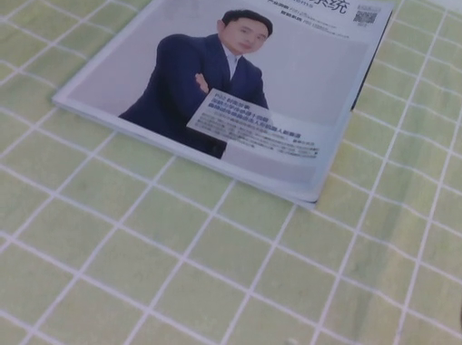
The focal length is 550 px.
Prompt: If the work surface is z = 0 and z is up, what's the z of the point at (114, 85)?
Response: 0.0 inches

